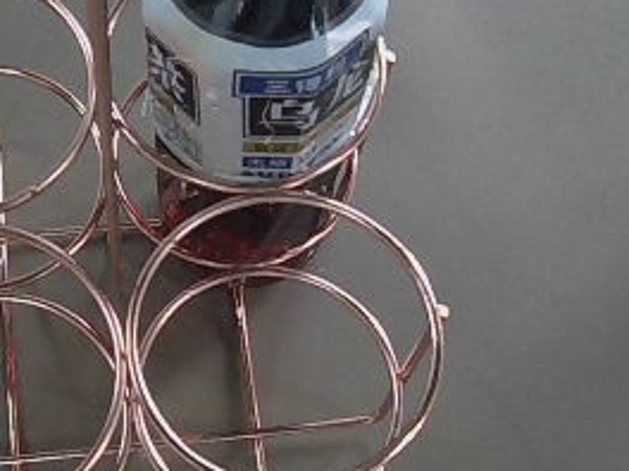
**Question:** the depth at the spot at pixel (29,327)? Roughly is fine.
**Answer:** 0.41 m.

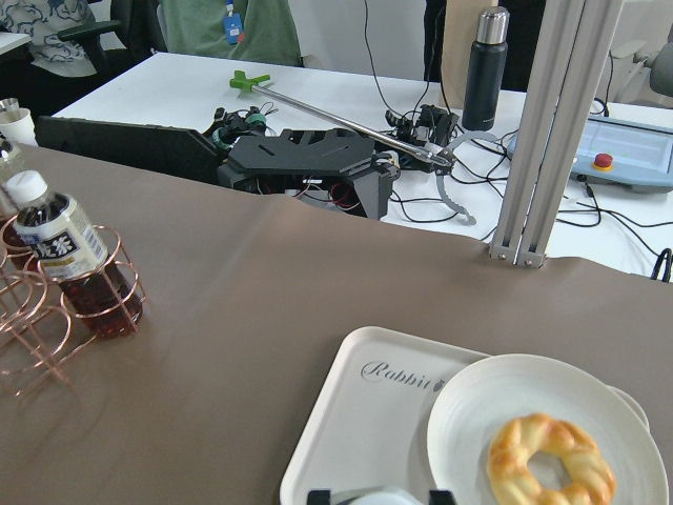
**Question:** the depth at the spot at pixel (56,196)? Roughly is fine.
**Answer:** 0.48 m.

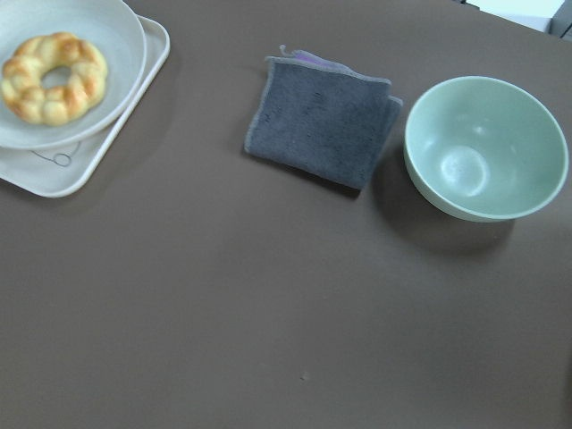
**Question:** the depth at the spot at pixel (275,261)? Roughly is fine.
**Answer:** 0.37 m.

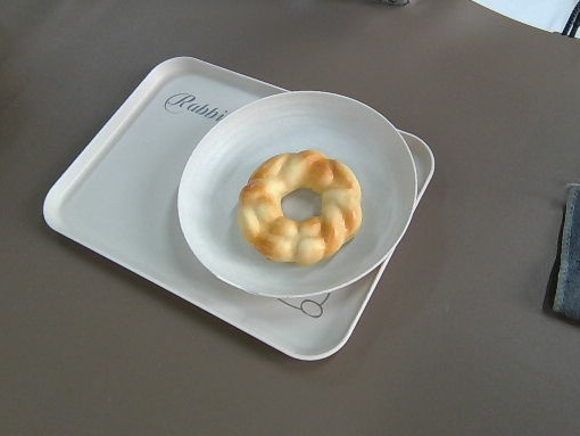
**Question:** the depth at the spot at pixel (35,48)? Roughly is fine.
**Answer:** 0.61 m.

